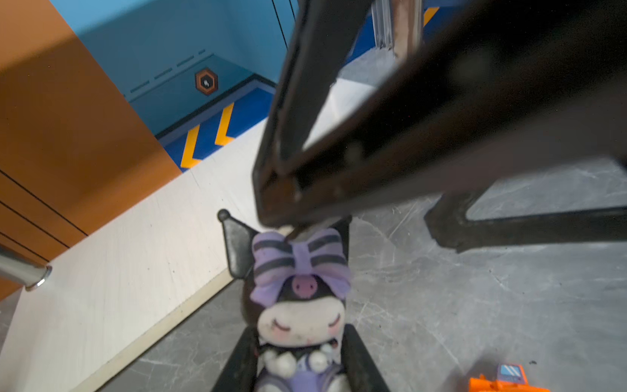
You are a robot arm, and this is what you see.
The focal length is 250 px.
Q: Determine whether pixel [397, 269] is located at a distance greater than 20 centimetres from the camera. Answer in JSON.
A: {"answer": true}
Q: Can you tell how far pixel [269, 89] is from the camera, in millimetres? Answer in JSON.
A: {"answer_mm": 560}
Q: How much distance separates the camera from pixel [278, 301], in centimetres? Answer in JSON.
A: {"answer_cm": 7}
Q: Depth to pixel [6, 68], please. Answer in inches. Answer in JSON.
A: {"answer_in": 13}
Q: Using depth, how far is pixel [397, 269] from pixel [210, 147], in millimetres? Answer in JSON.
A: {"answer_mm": 446}
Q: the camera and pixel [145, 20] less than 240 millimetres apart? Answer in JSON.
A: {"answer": false}
